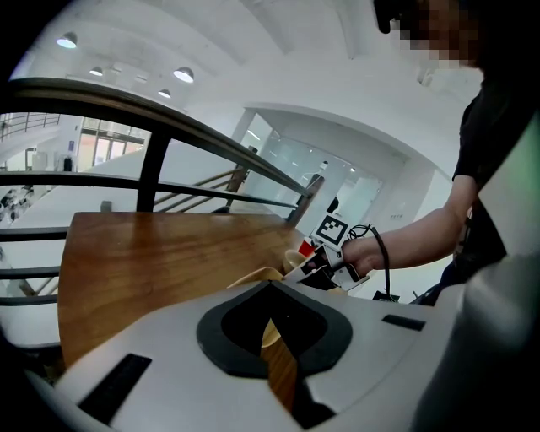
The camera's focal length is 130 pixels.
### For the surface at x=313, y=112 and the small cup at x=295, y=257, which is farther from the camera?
The surface at x=313, y=112 sits farther back.

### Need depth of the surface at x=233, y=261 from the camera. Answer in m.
The depth is 0.28 metres.

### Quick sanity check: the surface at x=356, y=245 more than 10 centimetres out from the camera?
yes

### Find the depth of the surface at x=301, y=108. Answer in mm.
Somewhere near 1592 millimetres.

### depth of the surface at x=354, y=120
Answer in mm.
Estimated at 1203 millimetres.

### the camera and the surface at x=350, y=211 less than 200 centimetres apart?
no

